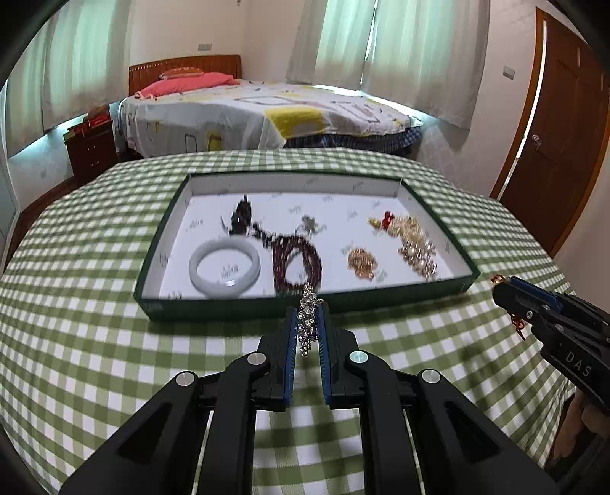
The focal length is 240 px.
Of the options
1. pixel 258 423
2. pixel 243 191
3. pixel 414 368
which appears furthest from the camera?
pixel 243 191

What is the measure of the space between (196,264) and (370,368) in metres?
0.19

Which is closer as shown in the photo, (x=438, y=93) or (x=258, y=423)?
(x=258, y=423)

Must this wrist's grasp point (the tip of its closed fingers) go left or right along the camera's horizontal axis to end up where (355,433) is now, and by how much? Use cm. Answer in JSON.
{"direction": "right", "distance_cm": 3.2}

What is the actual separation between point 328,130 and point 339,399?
0.77 metres

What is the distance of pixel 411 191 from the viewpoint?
32.8 cm

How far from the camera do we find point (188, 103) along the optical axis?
0.67 meters

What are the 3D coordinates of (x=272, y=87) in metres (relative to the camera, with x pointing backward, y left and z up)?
(-1.408, 0.272, 1.259)

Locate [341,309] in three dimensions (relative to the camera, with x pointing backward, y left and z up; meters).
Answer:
(-0.192, -0.028, -0.046)

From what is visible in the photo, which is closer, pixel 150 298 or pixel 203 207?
pixel 150 298

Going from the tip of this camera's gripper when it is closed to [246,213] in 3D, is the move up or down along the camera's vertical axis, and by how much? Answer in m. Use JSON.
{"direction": "up", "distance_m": 0.085}

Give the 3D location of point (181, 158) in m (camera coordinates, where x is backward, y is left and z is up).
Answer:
(-0.403, 0.262, 0.200)

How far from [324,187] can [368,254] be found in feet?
0.47

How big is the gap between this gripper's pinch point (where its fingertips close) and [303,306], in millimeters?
6

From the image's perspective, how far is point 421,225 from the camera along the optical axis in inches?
12.25

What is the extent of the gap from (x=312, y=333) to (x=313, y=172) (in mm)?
257

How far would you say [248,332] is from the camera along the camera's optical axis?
17.4 cm

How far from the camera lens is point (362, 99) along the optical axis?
133.9cm

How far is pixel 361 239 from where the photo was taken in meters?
0.27

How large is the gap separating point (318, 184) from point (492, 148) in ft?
5.57

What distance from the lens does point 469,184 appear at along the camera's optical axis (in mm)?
1425

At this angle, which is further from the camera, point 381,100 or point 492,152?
point 381,100

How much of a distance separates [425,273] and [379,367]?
0.668ft

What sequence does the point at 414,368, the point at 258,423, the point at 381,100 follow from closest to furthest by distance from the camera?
the point at 258,423 < the point at 414,368 < the point at 381,100

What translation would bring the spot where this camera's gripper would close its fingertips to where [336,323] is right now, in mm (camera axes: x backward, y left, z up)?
(-60, -24, -23)

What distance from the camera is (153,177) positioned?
34.2 centimetres

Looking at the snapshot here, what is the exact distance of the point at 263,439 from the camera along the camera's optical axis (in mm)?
116
